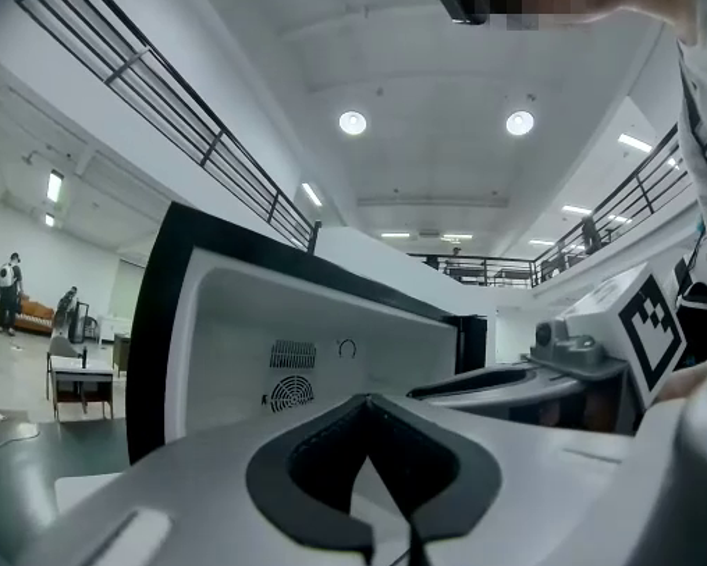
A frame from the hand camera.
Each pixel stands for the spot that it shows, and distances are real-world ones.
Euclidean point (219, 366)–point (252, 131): 14.4 feet.
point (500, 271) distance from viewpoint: 18.3 feet.
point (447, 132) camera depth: 13.6 feet.
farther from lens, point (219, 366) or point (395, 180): Point (395, 180).
